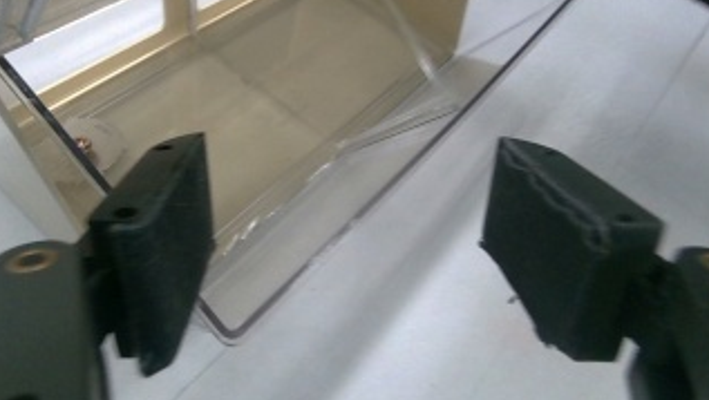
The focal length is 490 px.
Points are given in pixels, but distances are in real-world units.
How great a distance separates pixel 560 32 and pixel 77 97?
342mm

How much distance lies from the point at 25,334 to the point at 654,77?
0.436 meters

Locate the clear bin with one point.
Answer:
[291,94]

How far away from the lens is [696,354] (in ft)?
0.211

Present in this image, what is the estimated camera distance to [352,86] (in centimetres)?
29.8

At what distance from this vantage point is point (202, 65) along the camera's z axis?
27.4 centimetres

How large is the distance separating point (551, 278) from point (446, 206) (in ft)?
0.588

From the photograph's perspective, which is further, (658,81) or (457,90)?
(658,81)

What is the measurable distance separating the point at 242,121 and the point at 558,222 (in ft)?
0.670

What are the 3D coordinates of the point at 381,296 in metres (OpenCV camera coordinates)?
(0.012, 0.045, 0.229)

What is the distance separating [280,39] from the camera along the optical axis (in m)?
0.302

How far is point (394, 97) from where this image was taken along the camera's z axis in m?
0.302

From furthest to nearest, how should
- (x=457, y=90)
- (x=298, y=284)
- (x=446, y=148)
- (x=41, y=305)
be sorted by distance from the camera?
(x=457, y=90) > (x=446, y=148) > (x=298, y=284) > (x=41, y=305)

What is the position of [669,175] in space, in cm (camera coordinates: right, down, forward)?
(20.3, -1.6, 32.8)

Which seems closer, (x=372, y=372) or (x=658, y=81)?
(x=372, y=372)

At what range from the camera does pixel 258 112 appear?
0.267 m

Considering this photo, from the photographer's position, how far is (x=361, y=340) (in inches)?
8.47

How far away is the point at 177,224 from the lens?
0.088m
